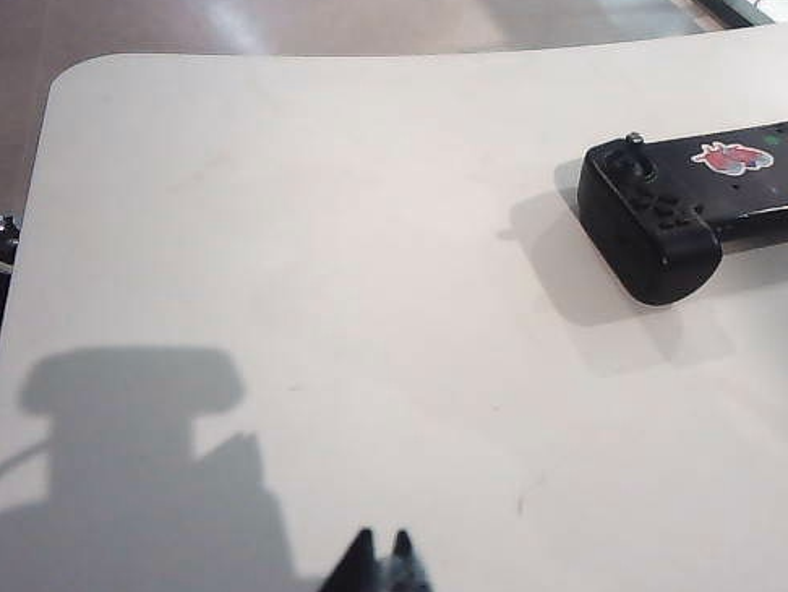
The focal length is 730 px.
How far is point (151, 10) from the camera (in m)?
2.10
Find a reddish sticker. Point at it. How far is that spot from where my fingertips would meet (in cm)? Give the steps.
Where the fingertips would meet: at (379, 557), depth ≈ 9.5 cm
Reddish sticker: at (727, 159), depth ≈ 45.5 cm
Ahead = object depth - fingertip depth = 45.5 - 9.5 = 36.0 cm
Right of the fingertips ≈ 17.9 cm
Down from the fingertips ≈ -10.2 cm
Straight-line distance = √(ahead² + right² + down²) = √(36.0² + 17.9² + (-10.2)²) = 41.5 cm
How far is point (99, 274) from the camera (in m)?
0.38
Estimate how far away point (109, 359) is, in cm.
34.6
